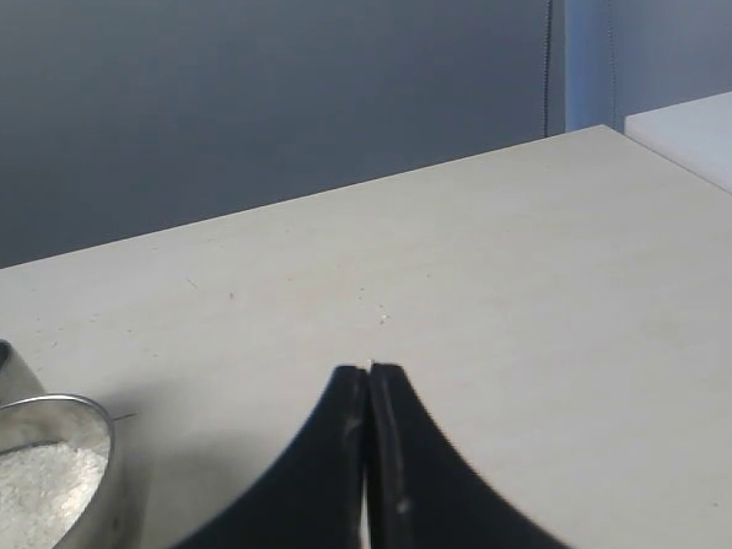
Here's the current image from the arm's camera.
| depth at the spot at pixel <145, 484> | 38.1 cm |
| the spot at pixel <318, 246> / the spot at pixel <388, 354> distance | 19.0 cm |
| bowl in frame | Yes |
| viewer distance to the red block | Not in view |
